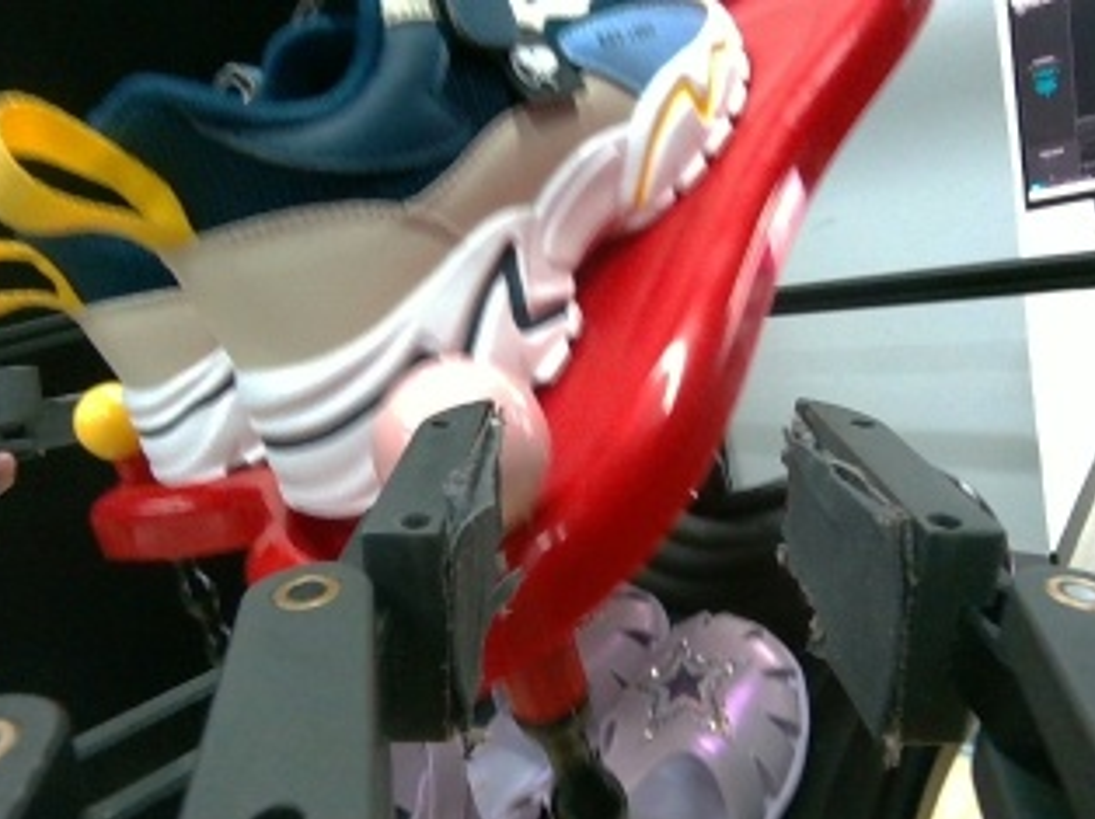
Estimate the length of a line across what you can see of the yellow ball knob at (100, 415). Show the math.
Real size ≈ 3.1 cm
Endpoints: (91, 387), (114, 457)
Size in pixels = √((114 - 91)² + (457 - 387)²) = 74 px
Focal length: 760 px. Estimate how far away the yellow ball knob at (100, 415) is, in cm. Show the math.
Distance = focal length × real size / size in pixels = 760 × 3.1 / 74 = 31.8 cm
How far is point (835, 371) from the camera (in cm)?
171.6
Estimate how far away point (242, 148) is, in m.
0.158
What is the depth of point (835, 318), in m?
1.673
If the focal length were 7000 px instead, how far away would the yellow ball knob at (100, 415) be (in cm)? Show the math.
Distance = focal length × real size / size in pixels = 7000 × 3.1 / 74 = 293.2 cm
